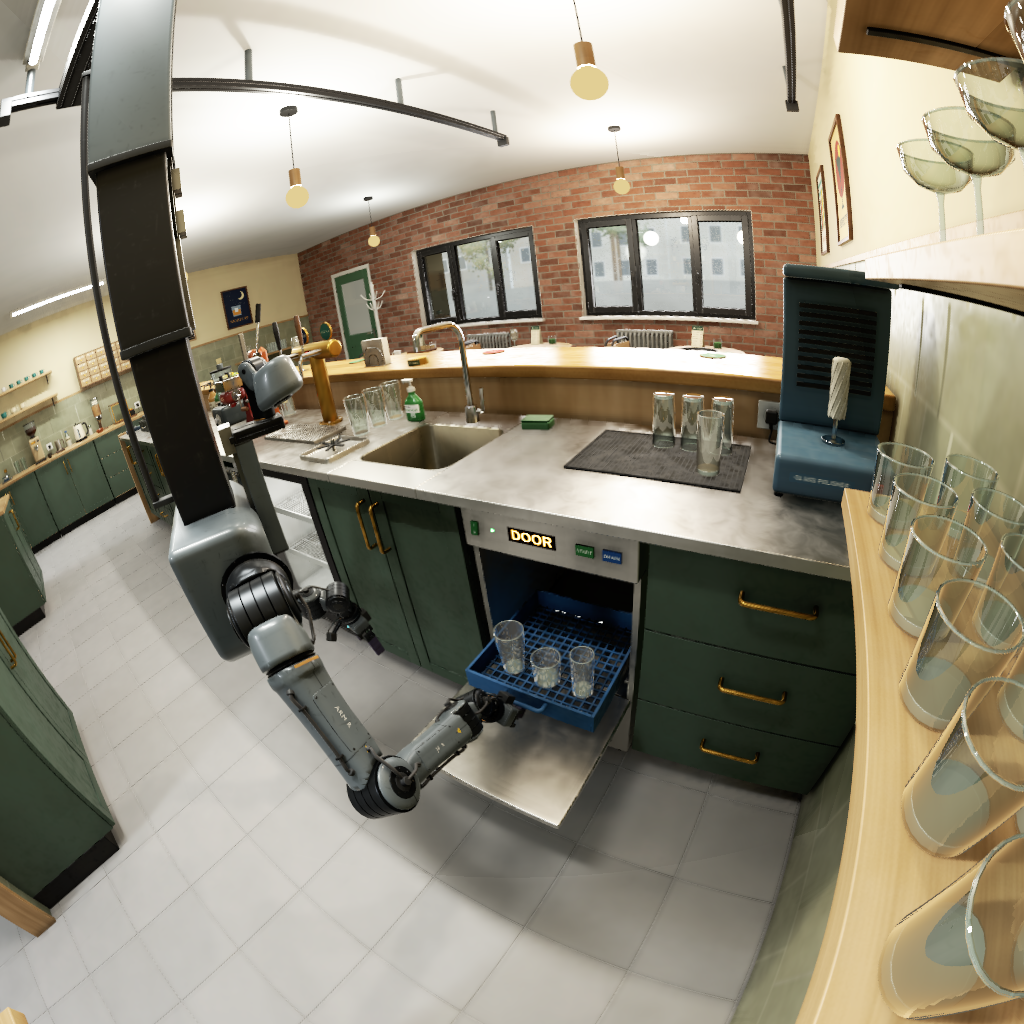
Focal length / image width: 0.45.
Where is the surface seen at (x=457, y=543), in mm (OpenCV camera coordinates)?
(-146, 84, 1239)

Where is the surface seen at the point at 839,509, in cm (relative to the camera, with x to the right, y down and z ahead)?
(70.1, -0.5, 82.6)

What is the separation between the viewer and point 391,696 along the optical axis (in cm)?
170.8

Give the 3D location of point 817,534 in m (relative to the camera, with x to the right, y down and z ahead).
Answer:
(0.587, 0.043, 0.762)

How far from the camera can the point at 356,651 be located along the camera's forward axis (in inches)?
76.99

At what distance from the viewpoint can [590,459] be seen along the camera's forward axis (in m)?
1.183

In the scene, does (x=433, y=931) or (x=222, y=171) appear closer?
(x=433, y=931)

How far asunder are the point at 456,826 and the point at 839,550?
4.179 feet

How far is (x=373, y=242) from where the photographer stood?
13.682 ft

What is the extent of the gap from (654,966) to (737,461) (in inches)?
52.37

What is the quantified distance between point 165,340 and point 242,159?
2729 mm

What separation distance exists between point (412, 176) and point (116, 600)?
4381 millimetres

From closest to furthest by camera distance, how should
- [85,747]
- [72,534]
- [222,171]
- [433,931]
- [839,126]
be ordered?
[433,931] → [839,126] → [85,747] → [222,171] → [72,534]

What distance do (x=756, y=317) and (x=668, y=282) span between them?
2.189m

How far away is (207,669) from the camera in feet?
6.130

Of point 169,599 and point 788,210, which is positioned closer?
point 169,599

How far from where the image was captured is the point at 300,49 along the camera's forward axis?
1070mm

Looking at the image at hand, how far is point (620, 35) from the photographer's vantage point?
4.164 ft

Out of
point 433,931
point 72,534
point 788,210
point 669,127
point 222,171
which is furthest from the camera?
point 72,534

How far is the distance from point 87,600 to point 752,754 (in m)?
4.184

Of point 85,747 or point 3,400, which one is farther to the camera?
point 3,400

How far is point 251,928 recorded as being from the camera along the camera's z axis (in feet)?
2.703

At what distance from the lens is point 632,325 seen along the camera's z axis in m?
4.398
